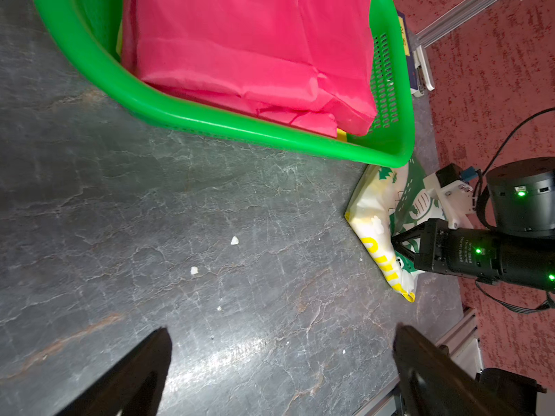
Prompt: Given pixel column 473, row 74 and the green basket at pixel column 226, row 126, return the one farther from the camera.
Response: Of the two, pixel column 473, row 74 and the green basket at pixel column 226, row 126, the farther is pixel column 473, row 74.

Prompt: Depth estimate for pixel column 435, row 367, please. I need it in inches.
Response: In this image, the depth of pixel column 435, row 367 is roughly 2.8 inches.

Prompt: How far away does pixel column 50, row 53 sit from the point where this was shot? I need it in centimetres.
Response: Seen from the camera, pixel column 50, row 53 lies at a depth of 18.4 centimetres.

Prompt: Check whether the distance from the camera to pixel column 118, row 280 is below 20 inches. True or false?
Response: true

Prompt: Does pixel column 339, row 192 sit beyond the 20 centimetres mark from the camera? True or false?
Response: true

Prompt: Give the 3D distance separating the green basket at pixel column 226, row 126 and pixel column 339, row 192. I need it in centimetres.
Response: Pixel column 339, row 192 lies at a distance from the green basket at pixel column 226, row 126 of about 24.7 centimetres.

